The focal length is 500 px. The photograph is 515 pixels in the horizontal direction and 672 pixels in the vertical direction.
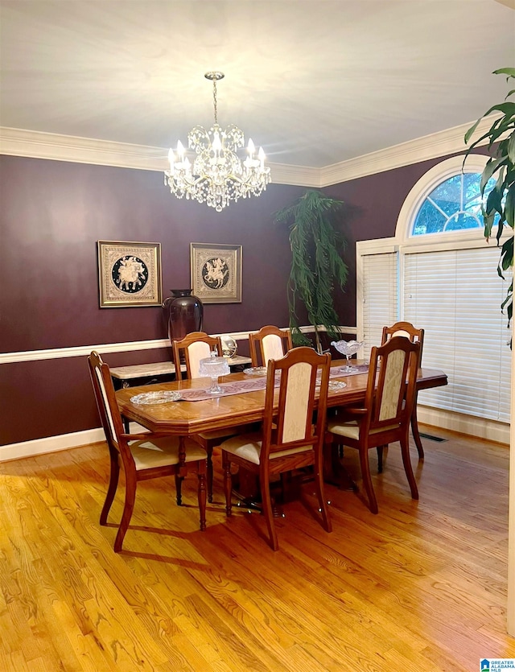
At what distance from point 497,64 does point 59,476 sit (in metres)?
4.13

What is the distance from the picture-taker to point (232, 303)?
538 centimetres

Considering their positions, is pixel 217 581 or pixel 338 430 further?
pixel 338 430

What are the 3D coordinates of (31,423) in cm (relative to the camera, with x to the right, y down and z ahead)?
(-196, 76, 433)

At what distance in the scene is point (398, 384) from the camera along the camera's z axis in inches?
123

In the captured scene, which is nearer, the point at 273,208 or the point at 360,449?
the point at 360,449

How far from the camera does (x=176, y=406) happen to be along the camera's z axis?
2816 millimetres

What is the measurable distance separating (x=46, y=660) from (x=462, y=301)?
3993mm

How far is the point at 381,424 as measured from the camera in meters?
3.12

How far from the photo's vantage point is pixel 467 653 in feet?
6.23

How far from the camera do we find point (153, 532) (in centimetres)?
291

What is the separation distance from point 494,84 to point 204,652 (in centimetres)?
371

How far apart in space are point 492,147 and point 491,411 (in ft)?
7.22

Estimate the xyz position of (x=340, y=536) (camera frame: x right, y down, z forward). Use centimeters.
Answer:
(47, 112, 279)

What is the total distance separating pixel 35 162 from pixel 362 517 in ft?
12.4

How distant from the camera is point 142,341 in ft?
15.8

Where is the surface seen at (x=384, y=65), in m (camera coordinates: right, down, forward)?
(0.77, -1.64, 3.01)

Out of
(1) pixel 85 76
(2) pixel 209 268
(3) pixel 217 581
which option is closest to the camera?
(3) pixel 217 581

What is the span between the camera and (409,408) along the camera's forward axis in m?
3.22

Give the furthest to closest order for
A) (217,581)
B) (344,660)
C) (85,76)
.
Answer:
(85,76)
(217,581)
(344,660)

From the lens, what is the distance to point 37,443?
14.3ft

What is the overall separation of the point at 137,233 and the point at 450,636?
13.1 ft
